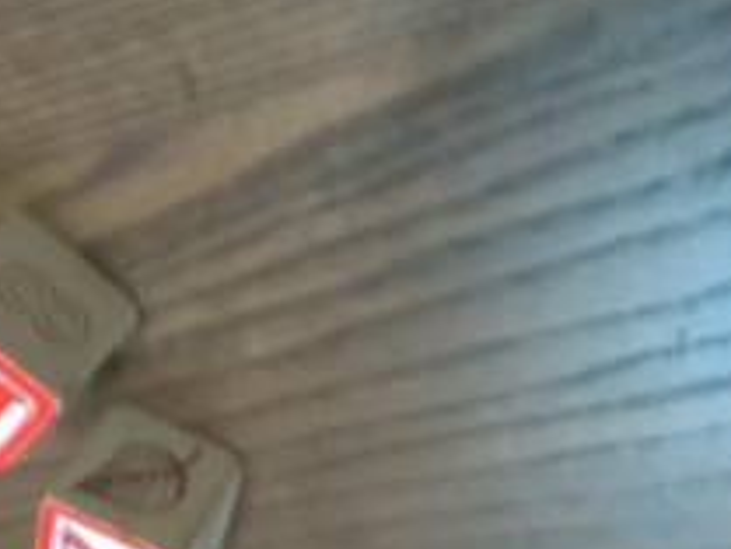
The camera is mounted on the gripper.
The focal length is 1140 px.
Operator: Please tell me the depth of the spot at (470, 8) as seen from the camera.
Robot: 16.5cm
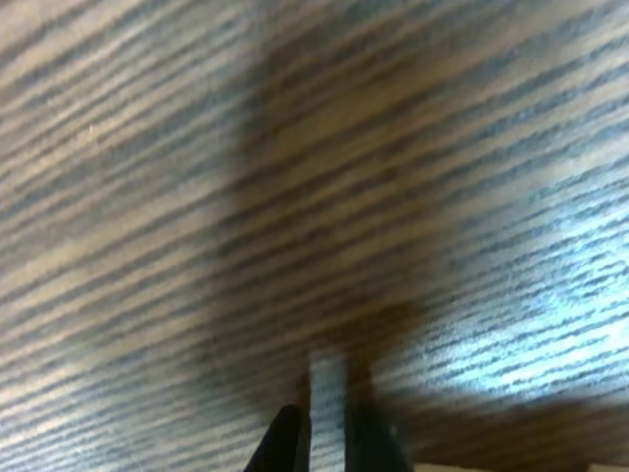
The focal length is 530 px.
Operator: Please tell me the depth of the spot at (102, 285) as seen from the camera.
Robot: 9.1cm
